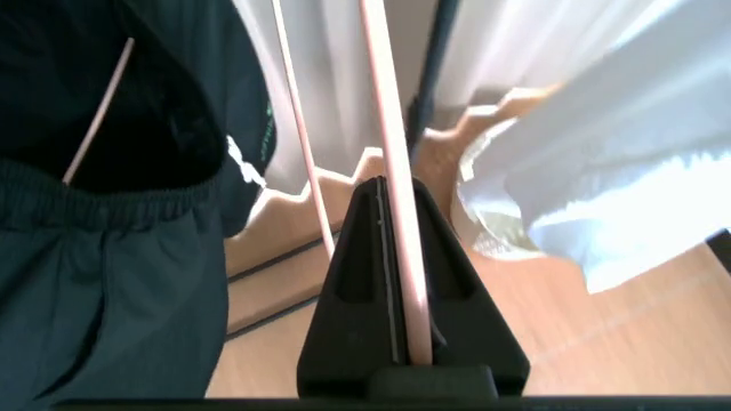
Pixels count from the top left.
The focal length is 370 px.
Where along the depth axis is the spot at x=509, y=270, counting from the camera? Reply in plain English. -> The range from the camera to the spot at x=509, y=270 is 4.0 feet.
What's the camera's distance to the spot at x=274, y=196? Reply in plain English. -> The z-distance from the camera to the spot at x=274, y=196 is 4.2 feet.
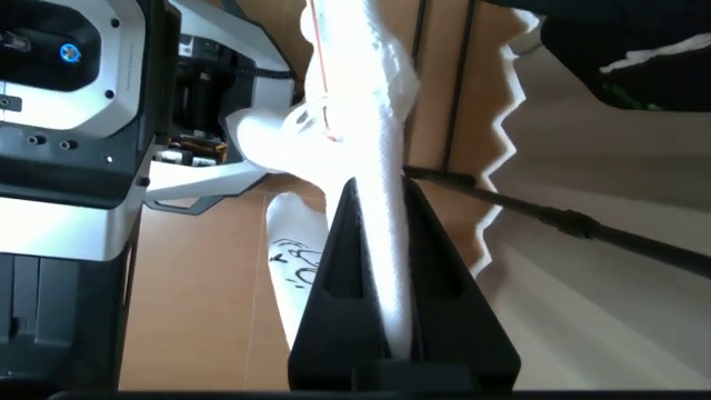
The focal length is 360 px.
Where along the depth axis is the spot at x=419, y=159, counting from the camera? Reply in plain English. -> The range from the camera to the spot at x=419, y=159 is 4.0 feet.
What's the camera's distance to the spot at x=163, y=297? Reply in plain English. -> The z-distance from the camera to the spot at x=163, y=297 is 4.2 feet.
